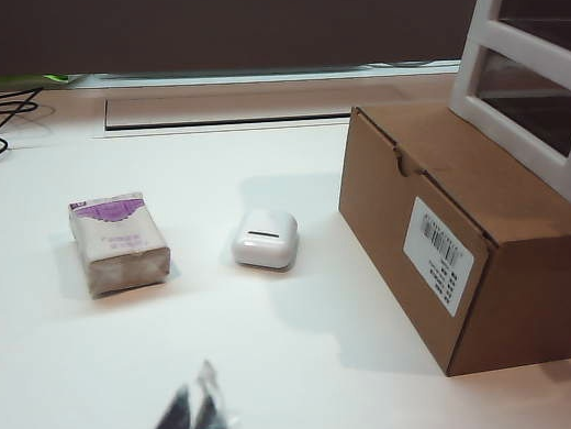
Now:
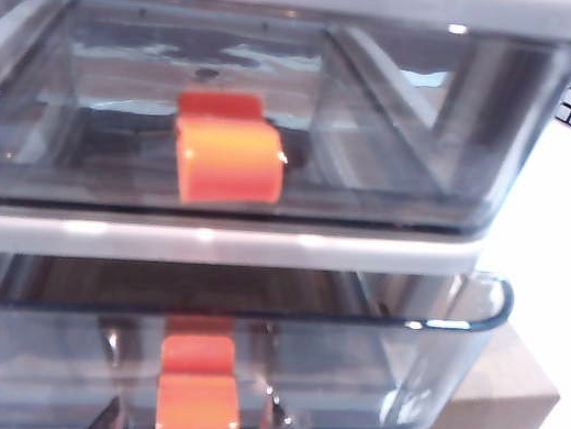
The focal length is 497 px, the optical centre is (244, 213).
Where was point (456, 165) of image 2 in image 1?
out of view
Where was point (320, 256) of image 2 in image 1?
out of view
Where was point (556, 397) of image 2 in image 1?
out of view
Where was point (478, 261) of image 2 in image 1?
out of view
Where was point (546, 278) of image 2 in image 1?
out of view
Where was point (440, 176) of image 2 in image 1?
out of view
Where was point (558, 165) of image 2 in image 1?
out of view
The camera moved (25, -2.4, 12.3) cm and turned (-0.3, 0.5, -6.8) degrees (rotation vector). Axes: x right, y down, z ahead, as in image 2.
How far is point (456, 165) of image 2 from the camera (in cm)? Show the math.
Same point in image 1: out of view, so can't triangulate
Depth ~ 10.9 cm
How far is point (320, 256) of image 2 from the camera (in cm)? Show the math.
Same point in image 1: out of view, so can't triangulate
Depth ~ 11.1 cm
